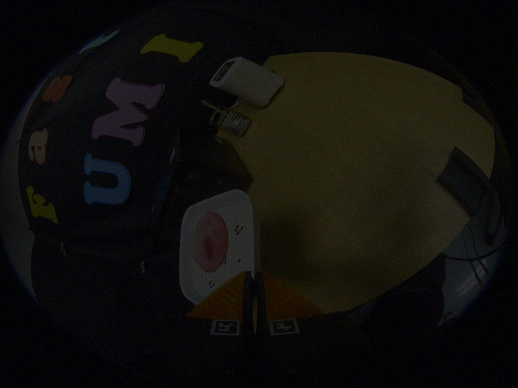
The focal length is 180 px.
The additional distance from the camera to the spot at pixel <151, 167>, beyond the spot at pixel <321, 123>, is 0.495 meters.
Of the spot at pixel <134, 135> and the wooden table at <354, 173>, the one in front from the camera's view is the wooden table at <354, 173>.
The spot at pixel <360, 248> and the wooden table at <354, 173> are 0.122 meters apart.
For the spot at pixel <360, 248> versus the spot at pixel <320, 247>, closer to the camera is the spot at pixel <360, 248>.
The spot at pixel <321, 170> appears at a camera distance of 0.281 meters.
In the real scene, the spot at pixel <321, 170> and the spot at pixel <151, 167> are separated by 0.844 meters, point to point.
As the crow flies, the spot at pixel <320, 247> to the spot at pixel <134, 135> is 0.900 meters.
